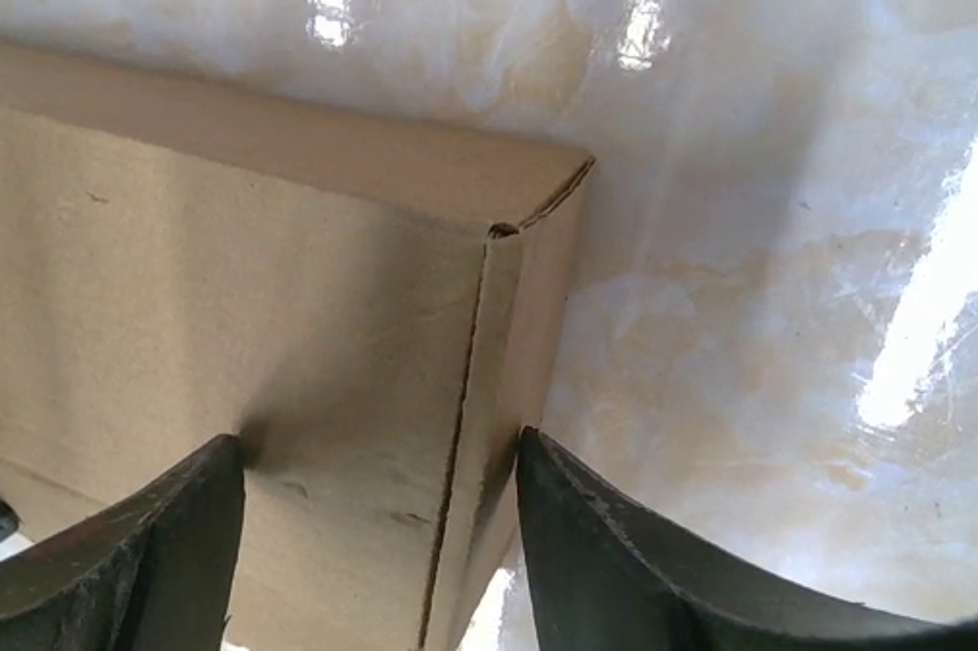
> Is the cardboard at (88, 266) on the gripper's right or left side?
Left.
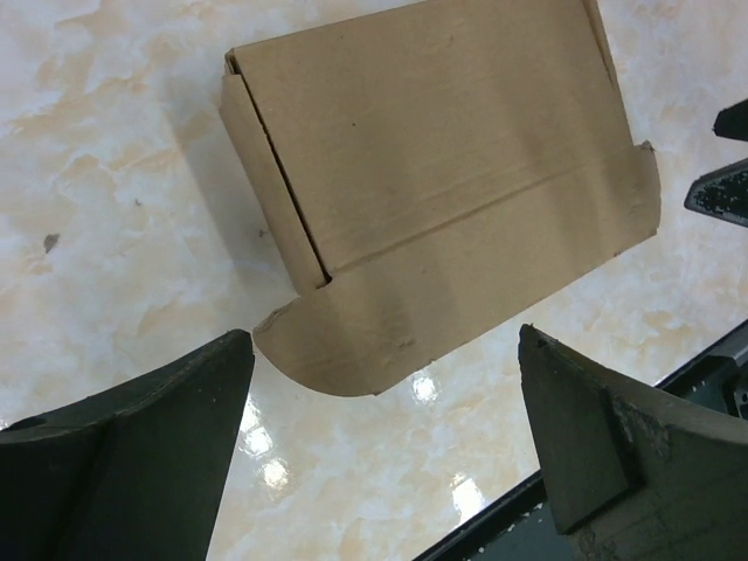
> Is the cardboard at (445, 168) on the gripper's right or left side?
Right.
